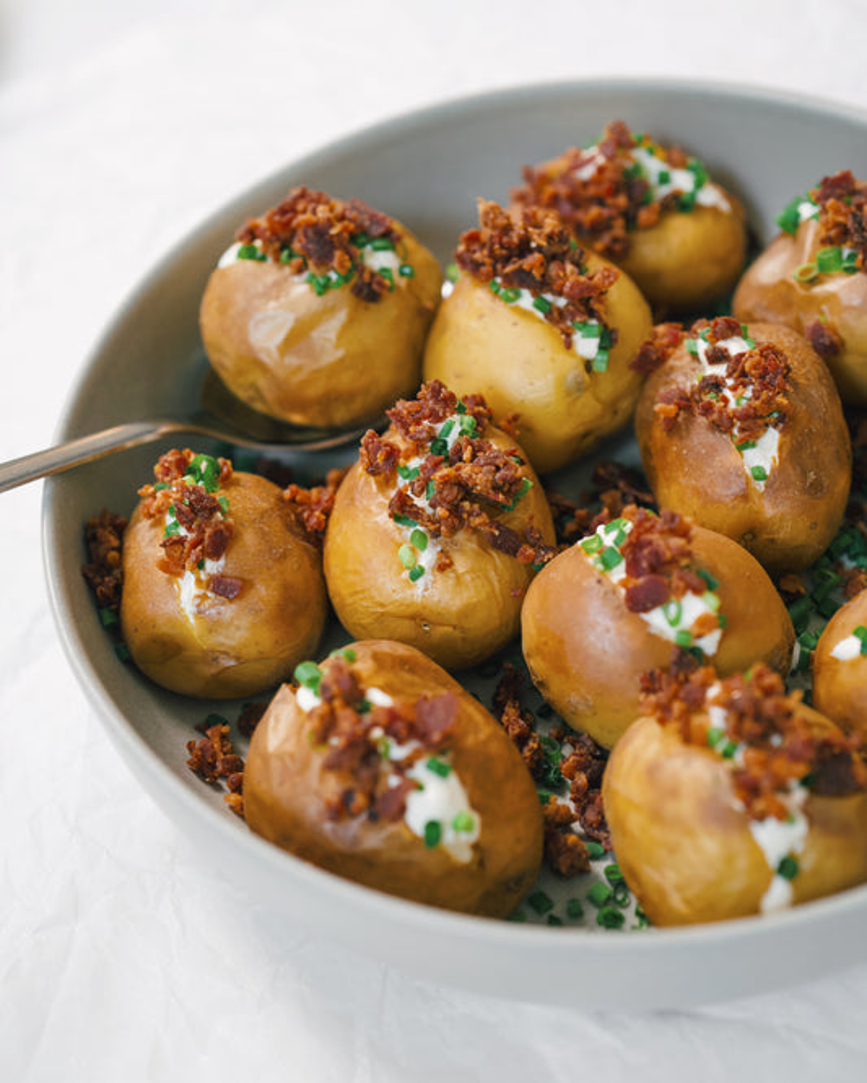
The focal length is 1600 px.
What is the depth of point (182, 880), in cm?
35.1
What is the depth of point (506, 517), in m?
0.348
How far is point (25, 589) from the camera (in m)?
0.416
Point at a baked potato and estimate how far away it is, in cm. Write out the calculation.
Position in the image: (397, 782)
Opposite edges: (270, 704), (537, 870)
Size in pixels = √((537 - 270)² + (870 - 704)²) = 314 px
Real size ≈ 6.0 cm
Depth = focal length · real size / size in pixels = 1600 · 6.0 / 314 = 30.6 cm
